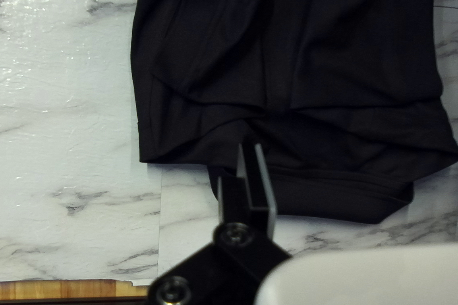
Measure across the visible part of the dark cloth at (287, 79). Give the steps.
Physical size ≈ 27.8 cm
Opposite edges: (133, 79), (440, 79)
Size in the image = 440 − 133 = 307 px
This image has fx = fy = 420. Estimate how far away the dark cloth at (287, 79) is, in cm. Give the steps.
Distance from the camera = focal length × physical size / size in the image = 420 × 27.8 / 307 = 38.0 cm
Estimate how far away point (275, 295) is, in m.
0.07
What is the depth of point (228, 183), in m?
0.14
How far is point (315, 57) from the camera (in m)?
0.37
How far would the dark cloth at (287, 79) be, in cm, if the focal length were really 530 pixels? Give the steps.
Distance from the camera = focal length × physical size / size in the image = 530 × 27.8 / 307 = 48.0 cm
